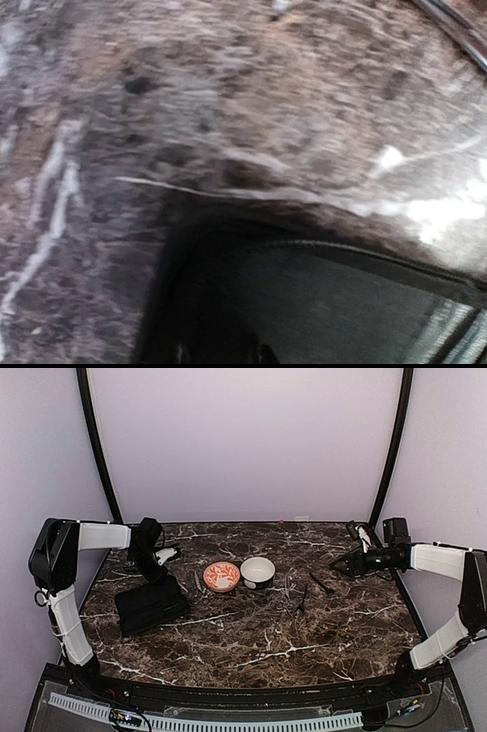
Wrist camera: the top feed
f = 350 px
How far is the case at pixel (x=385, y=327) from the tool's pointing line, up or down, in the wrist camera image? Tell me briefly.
Go 2 mm up.

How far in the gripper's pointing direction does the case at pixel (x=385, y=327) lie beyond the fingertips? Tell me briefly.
Roughly 7 mm ahead of the tips.

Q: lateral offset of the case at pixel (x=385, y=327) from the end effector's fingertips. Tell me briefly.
Looks like 54 mm to the right.

